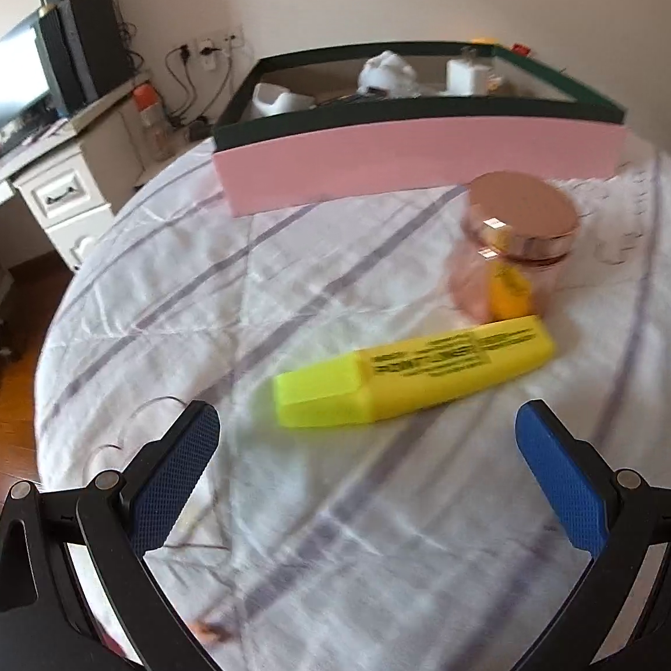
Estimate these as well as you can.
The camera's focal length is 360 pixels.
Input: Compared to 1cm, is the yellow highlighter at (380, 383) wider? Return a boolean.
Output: True
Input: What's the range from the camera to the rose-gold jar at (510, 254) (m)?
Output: Its depth is about 0.115m.
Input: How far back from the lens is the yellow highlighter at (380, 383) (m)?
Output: Looks like 0.114m.
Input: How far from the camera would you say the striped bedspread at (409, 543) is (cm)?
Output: I'd estimate 8.9cm.
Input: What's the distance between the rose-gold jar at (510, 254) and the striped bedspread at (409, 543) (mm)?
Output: That's roughly 99mm.
